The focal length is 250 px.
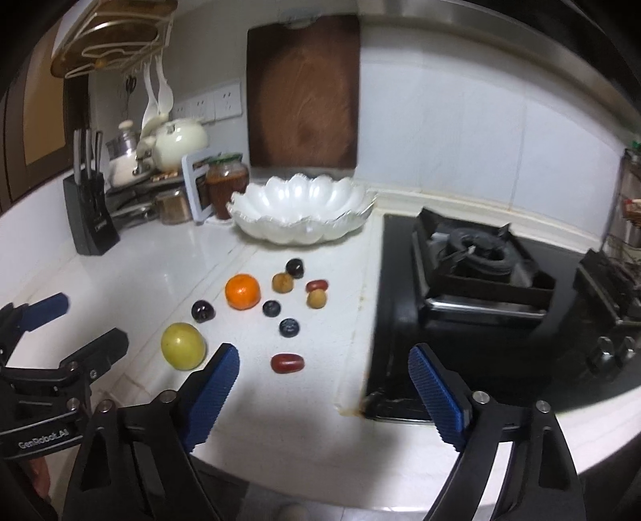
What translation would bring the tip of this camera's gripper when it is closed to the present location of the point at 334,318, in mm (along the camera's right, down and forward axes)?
(11, 12, 154)

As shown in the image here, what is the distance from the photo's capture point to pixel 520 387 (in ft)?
0.579

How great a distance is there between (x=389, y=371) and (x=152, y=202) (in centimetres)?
67.6

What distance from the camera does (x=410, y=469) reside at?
0.140 m

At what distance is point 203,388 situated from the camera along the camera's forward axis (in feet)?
0.240

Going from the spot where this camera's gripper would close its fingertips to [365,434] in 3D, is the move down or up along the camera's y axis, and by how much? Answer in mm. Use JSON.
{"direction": "down", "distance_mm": 93}

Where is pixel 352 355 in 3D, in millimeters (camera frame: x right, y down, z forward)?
(28, 80, 239)

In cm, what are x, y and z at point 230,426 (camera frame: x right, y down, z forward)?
(-8.1, 13.0, 17.4)

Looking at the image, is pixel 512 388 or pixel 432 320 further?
pixel 432 320

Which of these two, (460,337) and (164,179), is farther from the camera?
(164,179)

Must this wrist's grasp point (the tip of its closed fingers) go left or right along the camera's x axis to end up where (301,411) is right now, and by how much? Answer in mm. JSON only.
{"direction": "left", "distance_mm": 20}

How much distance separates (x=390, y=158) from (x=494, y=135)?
269 millimetres

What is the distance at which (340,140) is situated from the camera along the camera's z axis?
483 mm

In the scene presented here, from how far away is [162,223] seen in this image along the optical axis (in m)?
0.550

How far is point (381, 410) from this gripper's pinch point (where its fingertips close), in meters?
0.103

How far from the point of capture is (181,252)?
0.424 metres

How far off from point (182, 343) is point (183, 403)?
16.5 centimetres

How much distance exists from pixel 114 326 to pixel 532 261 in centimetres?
63.5

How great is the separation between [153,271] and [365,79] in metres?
0.583

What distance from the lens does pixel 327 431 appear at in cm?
17.5

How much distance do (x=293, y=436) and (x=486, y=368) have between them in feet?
0.657

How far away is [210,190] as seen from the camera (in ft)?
1.582

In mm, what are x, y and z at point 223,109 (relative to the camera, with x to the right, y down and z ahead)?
(-264, -439, 504)

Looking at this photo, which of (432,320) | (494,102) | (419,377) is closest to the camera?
(419,377)

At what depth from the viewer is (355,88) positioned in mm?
407

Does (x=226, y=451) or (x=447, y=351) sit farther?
(x=447, y=351)

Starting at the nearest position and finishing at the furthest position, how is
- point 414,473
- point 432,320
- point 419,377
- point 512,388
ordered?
point 419,377 < point 414,473 < point 512,388 < point 432,320
